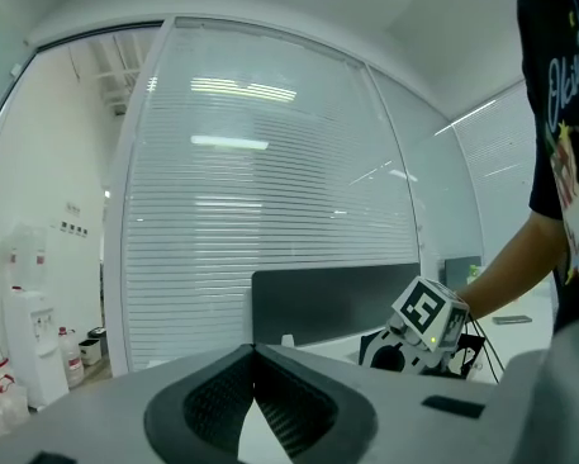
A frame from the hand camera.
> Which is the more distant of the spot at (118,121) and the spot at (160,151)?
the spot at (118,121)
> From where this photo was taken, how far away is the spot at (259,216)? Roughly is fine.
around 60 centimetres
> Find the distance between the spot at (103,133) and the camera. Roughly is fine.
around 168 centimetres
> what is distance between the spot at (312,349) and the spot at (107,179)
Roughly is fine.
around 309 centimetres
